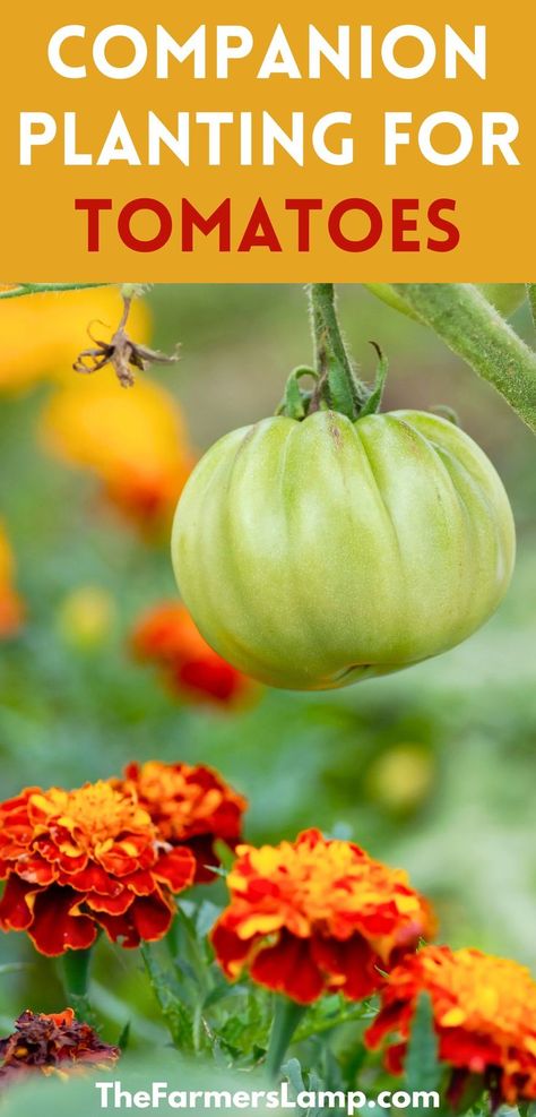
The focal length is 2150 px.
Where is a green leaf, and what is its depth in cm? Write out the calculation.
Pixel: (423, 1050)
Edge pixels: (422, 1089), (423, 993)
Apparent size = √((423 - 422)² + (1089 - 993)²) = 96 px
Actual size ≈ 2.1 cm
Distance from the camera = focal length × actual size / apparent size = 2150 × 2.1 / 96 = 47.0 cm
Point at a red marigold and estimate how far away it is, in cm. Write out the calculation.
Pixel: (318, 918)
Edge pixels: (221, 916), (431, 920)
Apparent size = √((431 - 221)² + (920 - 916)²) = 210 px
Actual size ≈ 4.9 cm
Distance from the camera = focal length × actual size / apparent size = 2150 × 4.9 / 210 = 50.2 cm
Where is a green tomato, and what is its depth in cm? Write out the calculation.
Pixel: (342, 547)
Edge pixels: (175, 570), (511, 520)
Apparent size = √((511 - 175)² + (570 - 520)²) = 340 px
Actual size ≈ 8.5 cm
Distance from the camera = focal length × actual size / apparent size = 2150 × 8.5 / 340 = 53.8 cm
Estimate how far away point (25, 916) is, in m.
0.56
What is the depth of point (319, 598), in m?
0.53
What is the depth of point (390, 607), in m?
0.53
